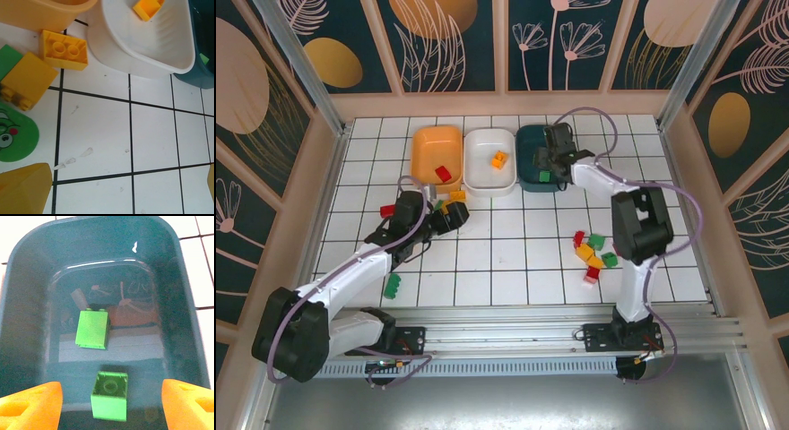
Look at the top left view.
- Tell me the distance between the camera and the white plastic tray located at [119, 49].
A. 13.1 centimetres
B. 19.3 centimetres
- B
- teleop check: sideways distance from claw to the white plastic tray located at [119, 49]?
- Left by 1.1 centimetres
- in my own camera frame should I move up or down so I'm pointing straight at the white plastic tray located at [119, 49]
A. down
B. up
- B
